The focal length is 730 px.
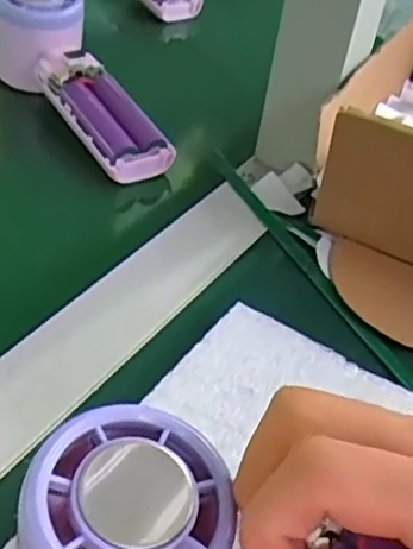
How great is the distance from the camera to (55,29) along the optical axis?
1.489 ft

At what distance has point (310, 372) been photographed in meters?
0.303

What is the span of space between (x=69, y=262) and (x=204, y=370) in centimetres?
50.3

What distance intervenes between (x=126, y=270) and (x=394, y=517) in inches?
8.27

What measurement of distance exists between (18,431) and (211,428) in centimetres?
7.3

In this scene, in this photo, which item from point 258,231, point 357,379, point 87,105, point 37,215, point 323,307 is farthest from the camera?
point 37,215

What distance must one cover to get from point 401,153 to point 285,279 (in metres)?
0.081

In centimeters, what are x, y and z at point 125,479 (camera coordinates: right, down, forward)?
(-2.1, 5.3, 18.9)

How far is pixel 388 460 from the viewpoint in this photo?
0.168 meters

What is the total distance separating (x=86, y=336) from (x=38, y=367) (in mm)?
27

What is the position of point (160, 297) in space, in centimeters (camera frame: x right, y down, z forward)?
(-2.2, 1.1, 34.6)

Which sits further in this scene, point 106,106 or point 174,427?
point 106,106

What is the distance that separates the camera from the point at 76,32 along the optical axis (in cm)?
46.0

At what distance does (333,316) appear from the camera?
1.132 ft

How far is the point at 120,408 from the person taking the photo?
0.666 feet

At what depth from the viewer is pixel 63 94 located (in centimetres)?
43.2

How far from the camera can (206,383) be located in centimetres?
28.9

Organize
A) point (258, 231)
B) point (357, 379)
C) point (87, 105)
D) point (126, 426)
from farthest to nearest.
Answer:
point (87, 105), point (258, 231), point (357, 379), point (126, 426)

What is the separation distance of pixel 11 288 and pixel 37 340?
50.2cm

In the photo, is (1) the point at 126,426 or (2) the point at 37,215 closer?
(1) the point at 126,426

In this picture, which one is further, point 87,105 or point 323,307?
point 87,105

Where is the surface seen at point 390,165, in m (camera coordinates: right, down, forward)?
(0.086, -0.051, 0.348)

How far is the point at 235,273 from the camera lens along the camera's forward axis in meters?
0.366
